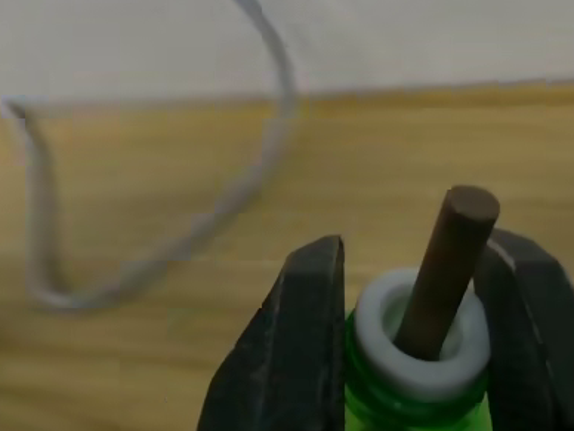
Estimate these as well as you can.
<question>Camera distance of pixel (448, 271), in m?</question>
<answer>About 0.072 metres from the camera.</answer>
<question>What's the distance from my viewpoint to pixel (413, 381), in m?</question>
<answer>Pixel (413, 381) sits about 0.078 metres away.</answer>
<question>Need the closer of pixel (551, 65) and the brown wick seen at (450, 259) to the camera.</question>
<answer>That's the brown wick seen at (450, 259).</answer>
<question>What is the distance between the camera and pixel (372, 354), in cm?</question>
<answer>Pixel (372, 354) sits about 8.1 centimetres away.</answer>
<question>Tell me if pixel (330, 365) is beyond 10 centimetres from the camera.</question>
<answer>no</answer>
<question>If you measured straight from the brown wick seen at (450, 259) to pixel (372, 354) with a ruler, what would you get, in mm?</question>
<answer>About 20 millimetres.</answer>
